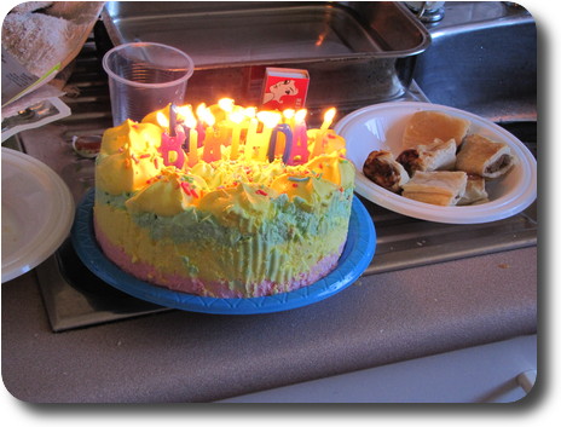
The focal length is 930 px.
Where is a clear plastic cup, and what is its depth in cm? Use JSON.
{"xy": [145, 79], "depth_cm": 93.8}
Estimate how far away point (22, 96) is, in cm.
93.8
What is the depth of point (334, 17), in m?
1.135
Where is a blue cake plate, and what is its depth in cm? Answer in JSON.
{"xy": [229, 306], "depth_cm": 72.8}
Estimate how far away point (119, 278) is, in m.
0.739
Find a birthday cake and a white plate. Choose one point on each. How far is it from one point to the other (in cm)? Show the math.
Birthday cake: pixel (224, 201), depth ≈ 70.7 cm
White plate: pixel (391, 136), depth ≈ 97.4 cm
Gap across the image ≈ 17.5 cm
Depth gap = 97.4 − 70.7 = 26.7 cm
Straight-line distance = √(gap across the image² + depth gap²) = √(17.5² + 26.7²) = 31.9 cm
